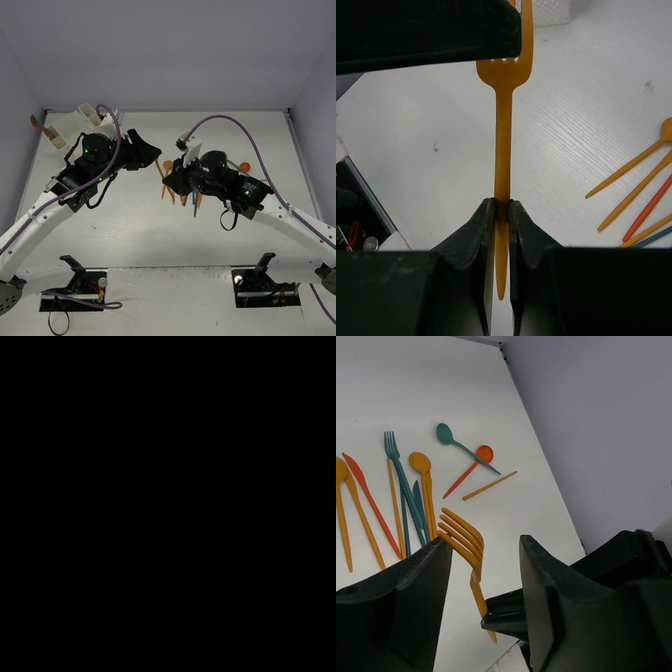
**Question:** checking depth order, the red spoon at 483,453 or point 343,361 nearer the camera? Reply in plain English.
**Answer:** Looks like point 343,361.

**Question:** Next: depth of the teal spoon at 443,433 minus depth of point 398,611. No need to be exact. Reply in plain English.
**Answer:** 48 cm, approximately.

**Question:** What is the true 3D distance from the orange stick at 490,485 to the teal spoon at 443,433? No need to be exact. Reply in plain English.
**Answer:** Straight line: 15 cm.

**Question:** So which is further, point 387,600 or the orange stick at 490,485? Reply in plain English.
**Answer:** Probably the orange stick at 490,485.

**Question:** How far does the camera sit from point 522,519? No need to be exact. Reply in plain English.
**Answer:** Somewhere near 64 cm.

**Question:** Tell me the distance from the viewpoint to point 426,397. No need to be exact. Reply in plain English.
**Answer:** 56 cm, roughly.

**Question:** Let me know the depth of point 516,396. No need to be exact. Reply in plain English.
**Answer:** 78 cm from the camera.

